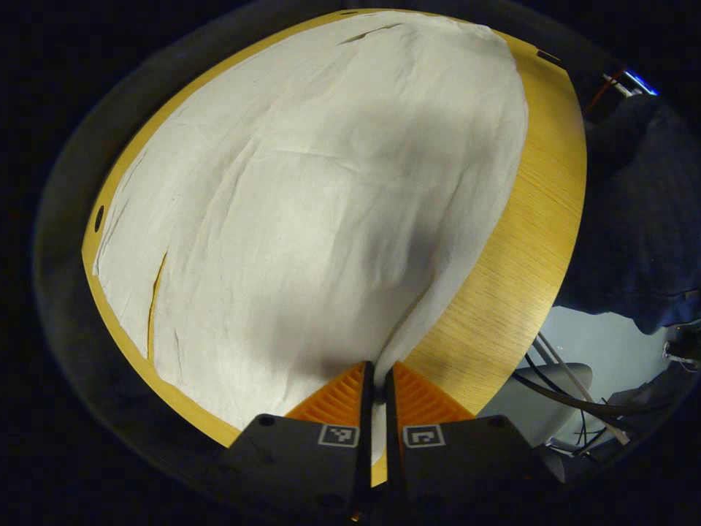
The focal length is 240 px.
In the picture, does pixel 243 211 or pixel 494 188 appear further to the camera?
pixel 243 211

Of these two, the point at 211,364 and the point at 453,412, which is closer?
the point at 453,412

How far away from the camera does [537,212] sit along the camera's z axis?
0.112 m

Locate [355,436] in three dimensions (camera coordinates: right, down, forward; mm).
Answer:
(-1, 67, 59)

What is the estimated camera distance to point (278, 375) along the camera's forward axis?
14.1 cm

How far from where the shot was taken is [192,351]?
155mm

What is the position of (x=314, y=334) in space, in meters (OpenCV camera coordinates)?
(-0.023, 0.049, 0.136)

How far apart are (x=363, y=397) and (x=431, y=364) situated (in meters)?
0.054

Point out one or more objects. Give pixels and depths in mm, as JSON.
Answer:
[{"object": "wooden table", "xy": [521, 277], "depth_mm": 114}]

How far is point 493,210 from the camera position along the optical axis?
0.117 meters

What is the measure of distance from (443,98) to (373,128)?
0.213ft

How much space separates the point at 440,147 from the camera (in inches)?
4.89

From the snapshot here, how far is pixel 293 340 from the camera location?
139 mm

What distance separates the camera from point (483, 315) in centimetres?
11.8

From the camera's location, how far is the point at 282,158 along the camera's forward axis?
5.75 inches

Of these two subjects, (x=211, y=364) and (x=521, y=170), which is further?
(x=211, y=364)

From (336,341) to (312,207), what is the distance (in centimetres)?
9.3

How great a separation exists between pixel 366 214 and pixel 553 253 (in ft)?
0.410
